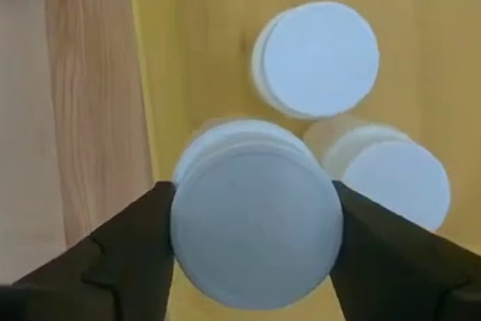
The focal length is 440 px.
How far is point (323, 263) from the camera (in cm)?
8.8
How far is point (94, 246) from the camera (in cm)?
7.0
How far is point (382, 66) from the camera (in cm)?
20.4
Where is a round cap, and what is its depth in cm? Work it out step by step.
Position in the image: (320, 54)
Endpoints: (262, 59), (378, 59)
Size in the image = 378 − 262 = 116 px
Physical size ≈ 3.5 cm
Depth = focal length × physical size / size in the image = 440 × 3.5 / 116 = 13.3 cm
